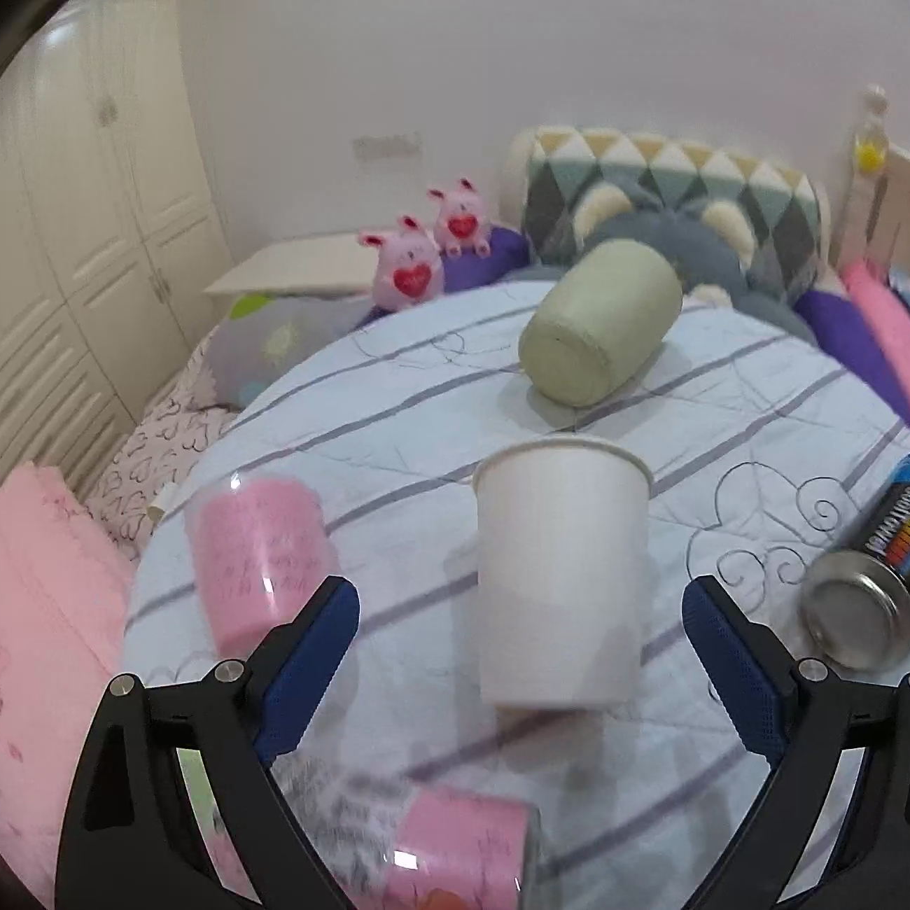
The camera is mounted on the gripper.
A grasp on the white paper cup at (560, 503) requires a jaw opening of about 5.8 cm.
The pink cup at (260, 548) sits 14.2 cm from the camera.
